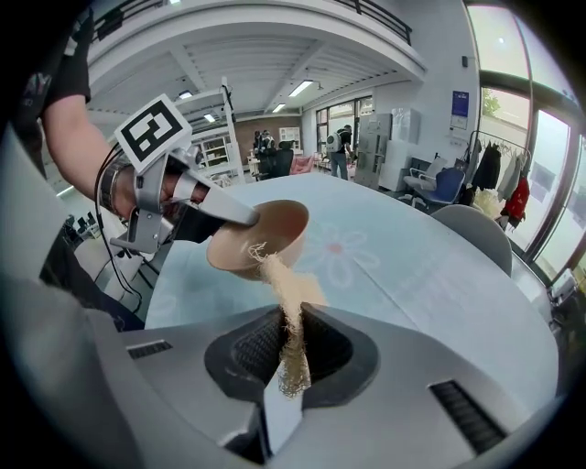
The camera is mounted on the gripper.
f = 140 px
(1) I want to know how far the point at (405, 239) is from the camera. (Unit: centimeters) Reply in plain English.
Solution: The point at (405, 239) has a depth from the camera of 24.5 centimeters.
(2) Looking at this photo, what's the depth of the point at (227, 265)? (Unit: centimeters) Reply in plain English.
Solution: The point at (227, 265) has a depth from the camera of 13.6 centimeters.
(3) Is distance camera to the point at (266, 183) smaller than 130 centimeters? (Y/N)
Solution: Y
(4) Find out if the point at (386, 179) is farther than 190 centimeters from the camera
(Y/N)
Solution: Y
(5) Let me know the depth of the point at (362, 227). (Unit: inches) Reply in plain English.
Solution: Seen from the camera, the point at (362, 227) lies at a depth of 11.4 inches.
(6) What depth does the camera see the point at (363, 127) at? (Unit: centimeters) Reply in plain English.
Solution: In this image, the depth of the point at (363, 127) is roughly 263.8 centimeters.
